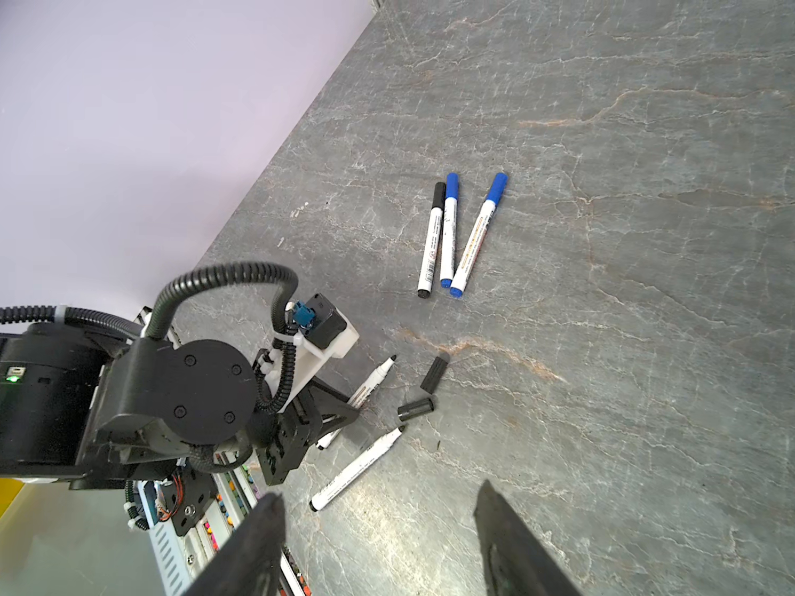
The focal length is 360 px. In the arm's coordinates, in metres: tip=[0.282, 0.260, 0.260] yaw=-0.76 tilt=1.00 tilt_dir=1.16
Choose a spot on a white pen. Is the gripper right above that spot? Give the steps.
White pen: at (383, 443)
Spot straight below the gripper: (520, 496)
Error right in the image ≈ -0.120 m
Error up in the image ≈ 0.043 m
Image right, in the arm's axes = (cos(yaw), sin(yaw)) = (cos(-0.76), sin(-0.76)) = (0.725, -0.689)
Image up, in the arm's axes = (-sin(yaw), cos(yaw)) = (0.689, 0.725)
Move = error right × image right + error up × image up = -0.120 × (0.725, -0.689) + 0.043 × (0.689, 0.725) = (-0.057, 0.114) m
Target = tip + move = (0.282, 0.260) + (-0.057, 0.114) = (0.225, 0.374) m
Length of the move = √((-0.057)² + 0.114²) = 0.127 m
Lined up (within 0.02 m)? 0.127 ≥ 0.02, so no
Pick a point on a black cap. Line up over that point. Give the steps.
Black cap: at (440, 185)
Spot straight below the gripper: (520, 496)
Error right in the image ≈ -0.037 m
Error up in the image ≈ 0.314 m
Image right, in the arm's axes = (cos(yaw), sin(yaw)) = (cos(-0.76), sin(-0.76)) = (0.725, -0.689)
Image up, in the arm's axes = (-sin(yaw), cos(yaw)) = (0.689, 0.725)
Move = error right × image right + error up × image up = -0.037 × (0.725, -0.689) + 0.314 × (0.689, 0.725) = (0.190, 0.253) m
Target = tip + move = (0.282, 0.260) + (0.190, 0.253) = (0.472, 0.513) m
Length of the move = √(0.190² + 0.253²) = 0.316 m
Lined up to begin with (within 0.02 m)? 0.316 ≥ 0.02, so no
